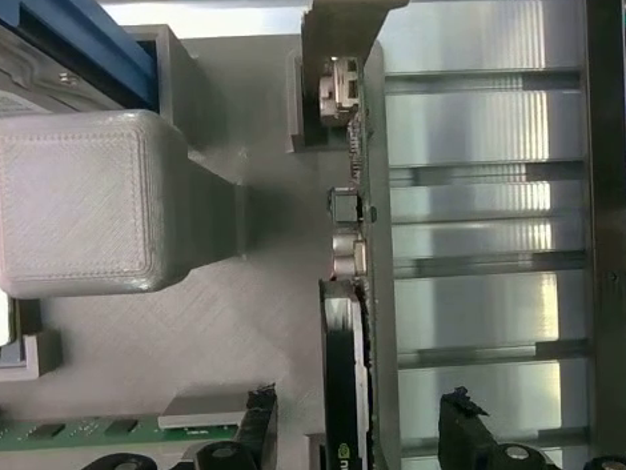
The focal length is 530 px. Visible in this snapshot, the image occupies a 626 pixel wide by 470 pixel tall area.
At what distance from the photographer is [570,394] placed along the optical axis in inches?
8.88

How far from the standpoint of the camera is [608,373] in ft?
0.692

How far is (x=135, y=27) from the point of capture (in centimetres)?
18.2

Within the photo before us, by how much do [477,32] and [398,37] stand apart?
3.4 cm

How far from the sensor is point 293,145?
20.2 cm

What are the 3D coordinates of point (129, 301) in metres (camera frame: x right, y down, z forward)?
(-0.076, 0.028, 0.222)

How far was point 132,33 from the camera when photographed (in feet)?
0.591

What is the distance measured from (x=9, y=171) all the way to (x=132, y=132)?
1.9cm

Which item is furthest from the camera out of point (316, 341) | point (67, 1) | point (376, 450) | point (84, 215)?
point (316, 341)

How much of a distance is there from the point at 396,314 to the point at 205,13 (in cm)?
15.3

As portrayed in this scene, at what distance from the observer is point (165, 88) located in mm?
181

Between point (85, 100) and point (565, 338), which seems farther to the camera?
point (565, 338)

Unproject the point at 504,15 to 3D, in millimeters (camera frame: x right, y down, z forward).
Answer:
(83, -95, 224)

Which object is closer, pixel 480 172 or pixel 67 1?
pixel 67 1

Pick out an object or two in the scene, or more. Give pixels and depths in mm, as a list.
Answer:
- gpu (348, 452): 146 mm

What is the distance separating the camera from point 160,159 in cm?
8.2

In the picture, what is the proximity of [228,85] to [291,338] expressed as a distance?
0.109 m

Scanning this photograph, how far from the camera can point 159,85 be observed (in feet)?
0.600
